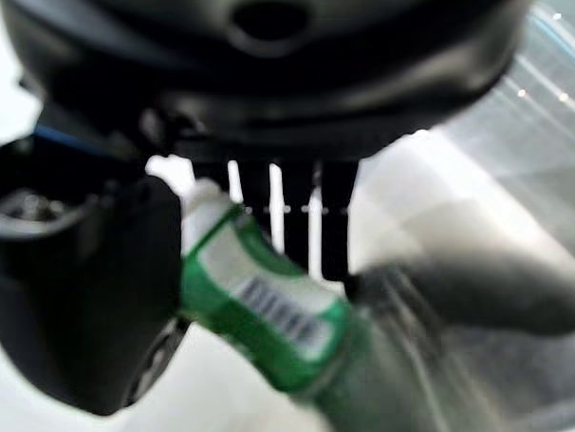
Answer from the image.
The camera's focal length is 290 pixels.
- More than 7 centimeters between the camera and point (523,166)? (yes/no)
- Yes.
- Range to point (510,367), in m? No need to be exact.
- 0.11 meters.
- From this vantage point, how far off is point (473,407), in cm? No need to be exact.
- 11 centimeters.
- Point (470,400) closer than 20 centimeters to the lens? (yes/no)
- Yes.
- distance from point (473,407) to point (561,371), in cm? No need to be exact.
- 4 centimeters.
